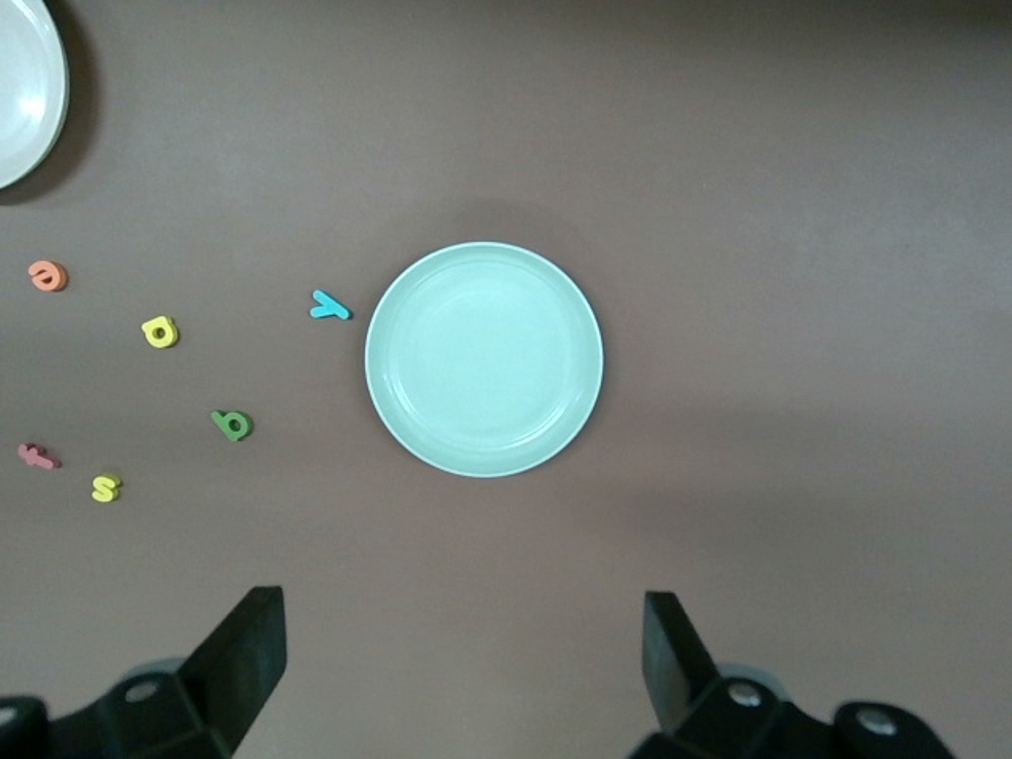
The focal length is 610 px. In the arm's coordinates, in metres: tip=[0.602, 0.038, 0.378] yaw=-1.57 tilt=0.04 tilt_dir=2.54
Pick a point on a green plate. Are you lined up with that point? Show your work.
Green plate: pixel (486, 358)
Where the gripper would land: (504, 384)
Offset right in the image ≈ -0.015 m
Offset up in the image ≈ 0.024 m
Image right, in the arm's axes = (cos(yaw), sin(yaw)) = (cos(-1.57), sin(-1.57)) = (0.001, -1.000)
Image up, in the arm's axes = (-sin(yaw), cos(yaw)) = (1.000, 0.001)
Move = offset right × image right + offset up × image up = -0.015 × (0.001, -1.000) + 0.024 × (1.000, 0.001) = (0.024, 0.015) m
Goal = tip + move = (0.602, 0.038) + (0.024, 0.015) = (0.626, 0.053) m
Distance to move = √(0.024² + 0.015²) = 0.028 m
Lined up (within 0.02 m)? 0.028 ≥ 0.02, so no
